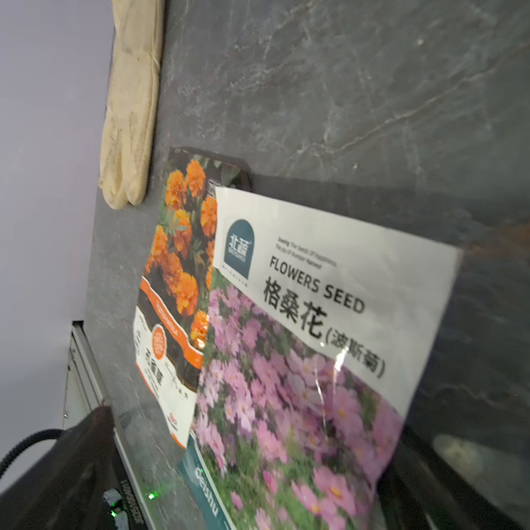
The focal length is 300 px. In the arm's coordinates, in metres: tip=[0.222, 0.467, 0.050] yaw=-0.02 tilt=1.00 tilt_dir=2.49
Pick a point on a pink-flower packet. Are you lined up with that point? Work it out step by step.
Pink-flower packet: at (298, 389)
Where the gripper would land if lowered vertically: (302, 402)
Error right in the image: about -0.001 m
Error up in the image: about 0.004 m
Image right, in the arm's axes = (cos(yaw), sin(yaw)) = (cos(-0.02), sin(-0.02)) = (1.000, -0.020)
Image up, in the arm's axes = (-sin(yaw), cos(yaw)) = (0.020, 1.000)
Move = error right * image right + error up * image up = -0.001 * (1.000, -0.020) + 0.004 * (0.020, 1.000) = (-0.001, 0.004) m
Target = tip + move = (0.222, 0.467) + (-0.001, 0.004) = (0.221, 0.471) m
Length of the move = sqrt((-0.001)^2 + 0.004^2) = 0.004 m
Lined up (within 0.02 m)? 0.004 < 0.02, so yes
